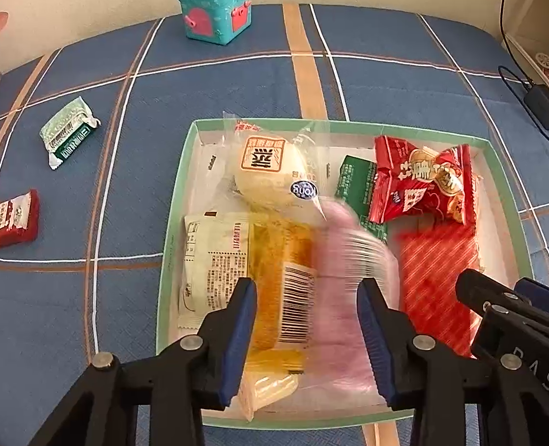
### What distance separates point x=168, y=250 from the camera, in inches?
Roughly 8.0 in.

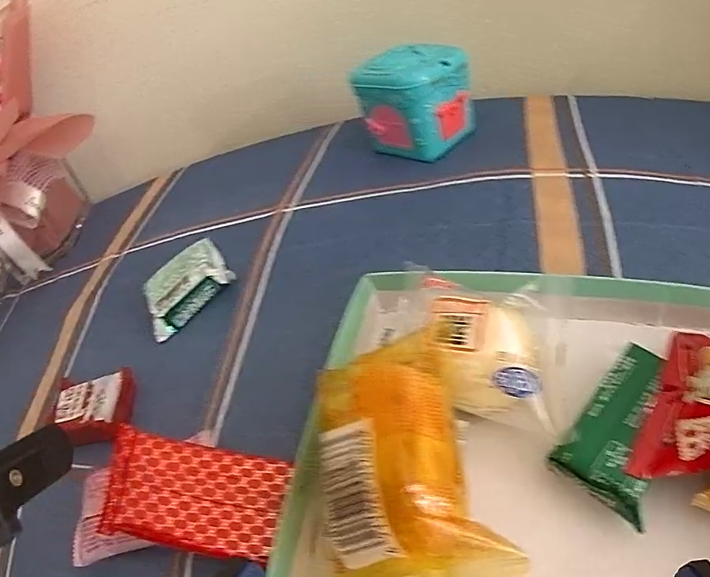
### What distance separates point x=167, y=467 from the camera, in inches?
Roughly 8.9 in.

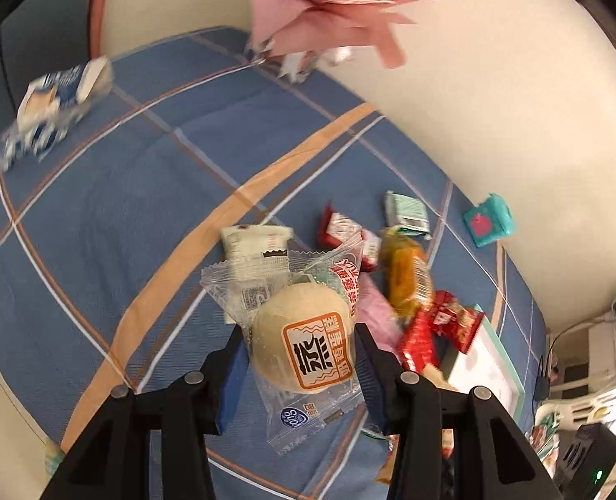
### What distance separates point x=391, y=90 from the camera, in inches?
Roughly 17.7 in.

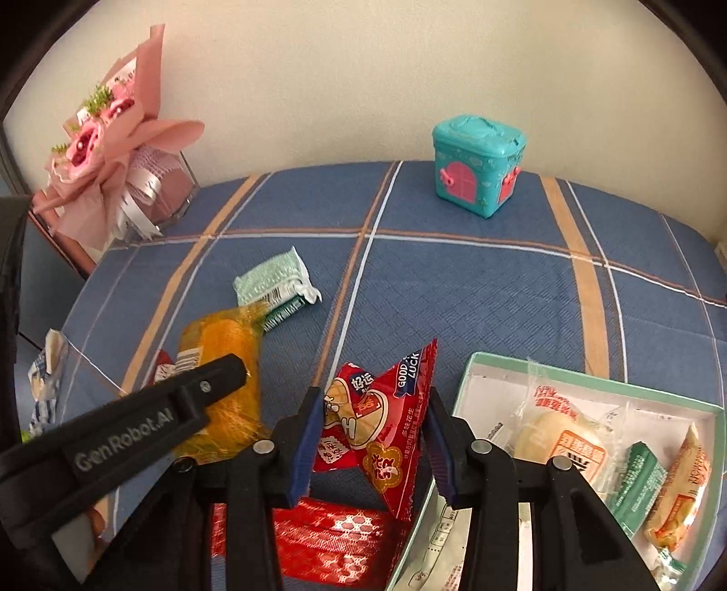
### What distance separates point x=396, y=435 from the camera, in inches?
Roughly 3.9 in.

